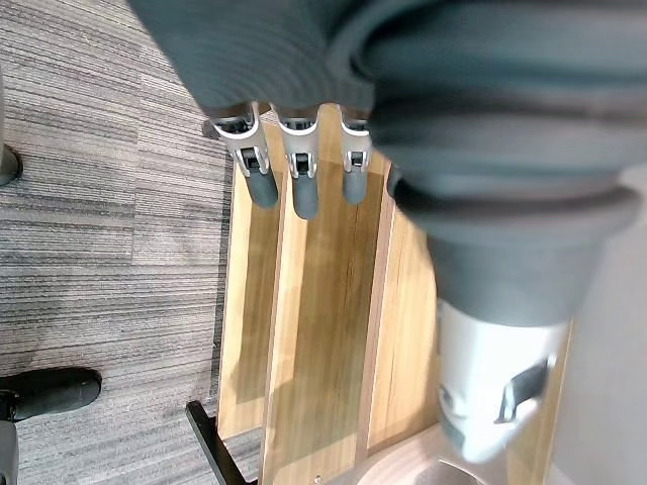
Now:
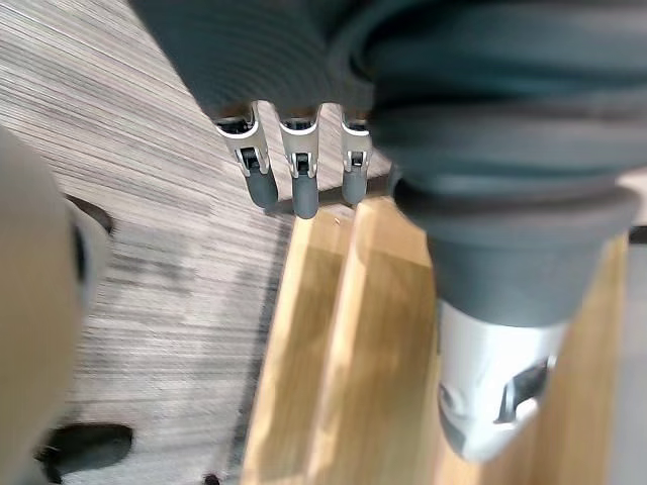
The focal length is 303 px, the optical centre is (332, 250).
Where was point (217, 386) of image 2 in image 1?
[184, 322]
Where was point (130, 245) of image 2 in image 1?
[49, 183]
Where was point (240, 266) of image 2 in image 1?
[185, 198]
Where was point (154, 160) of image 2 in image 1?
[53, 77]
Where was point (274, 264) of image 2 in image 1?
[225, 193]
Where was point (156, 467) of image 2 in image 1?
[134, 401]
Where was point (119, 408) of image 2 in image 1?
[81, 352]
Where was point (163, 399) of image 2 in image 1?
[127, 339]
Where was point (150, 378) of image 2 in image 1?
[107, 321]
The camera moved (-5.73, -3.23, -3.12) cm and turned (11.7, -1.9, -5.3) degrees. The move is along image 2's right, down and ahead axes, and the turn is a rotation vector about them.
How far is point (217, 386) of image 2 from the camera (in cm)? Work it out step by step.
Same point in image 1: (184, 322)
Lens distortion: small
Without the rotation = (184, 322) rotated by (-11.7, 1.9, 5.3) degrees = (177, 375)
Shift in x = 177 - 217 = -40 px
Pixels from centre = 177 - 332 = -155 px
Depth = (focal length × move right - pixels from centre × move ahead) / shift = (303 × (-5.73) - (-155) × (-3.12)) / (-40) = (-1736.19 - 483.6) / (-40) = -2219.79 / (-40) = 55.5 cm
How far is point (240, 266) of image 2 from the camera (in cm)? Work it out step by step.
Same point in image 1: (185, 198)
Lens distortion: small
Without the rotation = (185, 198) rotated by (-11.7, 1.9, 5.3) degrees = (202, 248)
Shift in x = 202 - 240 = -38 px
Pixels from centre = 202 - 332 = -130 px
Depth = (focal length × move right - pixels from centre × move ahead) / shift = (303 × (-5.73) - (-130) × (-3.12)) / (-38) = (-1736.19 - 405.6) / (-38) = -2141.79 / (-38) = 56.4 cm
